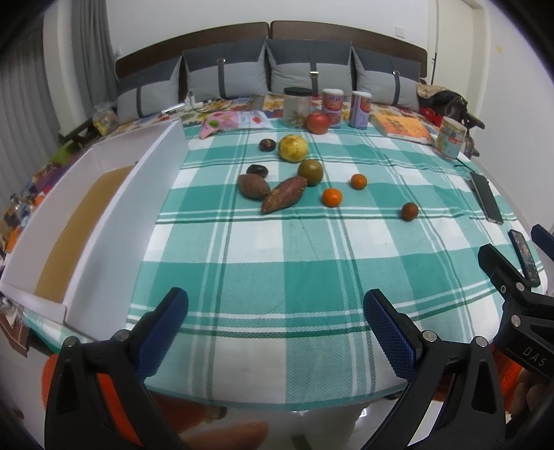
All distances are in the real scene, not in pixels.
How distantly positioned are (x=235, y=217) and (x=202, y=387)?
247mm

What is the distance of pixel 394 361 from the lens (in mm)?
67

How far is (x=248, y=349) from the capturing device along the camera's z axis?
200 millimetres

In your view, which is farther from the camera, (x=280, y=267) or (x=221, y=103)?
(x=221, y=103)

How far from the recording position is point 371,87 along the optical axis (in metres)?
1.105

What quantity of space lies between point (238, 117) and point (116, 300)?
55.3cm

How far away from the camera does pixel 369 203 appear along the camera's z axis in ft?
1.143

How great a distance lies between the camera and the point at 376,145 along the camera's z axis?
51.2cm

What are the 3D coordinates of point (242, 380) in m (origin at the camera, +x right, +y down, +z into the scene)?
(-0.032, 0.154, 0.176)

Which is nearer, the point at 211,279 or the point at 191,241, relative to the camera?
the point at 211,279

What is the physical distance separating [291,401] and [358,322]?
0.114m

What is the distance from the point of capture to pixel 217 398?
163 mm

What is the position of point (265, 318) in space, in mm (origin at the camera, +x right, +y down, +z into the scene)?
(-10, 99, 224)

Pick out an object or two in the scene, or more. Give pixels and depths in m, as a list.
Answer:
- green-brown fruit (311, 171): 0.359 m
- white box (114, 222): 0.215 m
- green checked cloth (277, 263): 0.274 m
- red apple (318, 123): 0.520 m
- yellow fruit (293, 148): 0.410 m

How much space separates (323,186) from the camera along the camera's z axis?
382 mm

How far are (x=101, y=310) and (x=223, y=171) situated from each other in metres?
0.348

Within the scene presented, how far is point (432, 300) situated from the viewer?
217mm

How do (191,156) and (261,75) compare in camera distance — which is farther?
(261,75)
